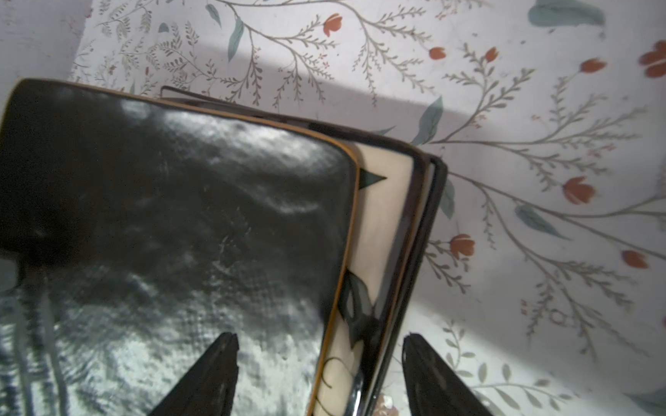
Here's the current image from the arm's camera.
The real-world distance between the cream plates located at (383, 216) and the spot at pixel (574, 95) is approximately 107 millimeters.
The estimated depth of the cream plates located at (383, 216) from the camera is 113 millimeters.
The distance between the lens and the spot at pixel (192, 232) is 142 millimeters.
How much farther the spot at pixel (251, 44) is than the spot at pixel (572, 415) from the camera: 102 millimeters.
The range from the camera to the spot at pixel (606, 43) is 124 millimeters.
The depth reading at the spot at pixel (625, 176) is 116 millimeters.
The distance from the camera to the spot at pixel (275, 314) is 132 millimeters.
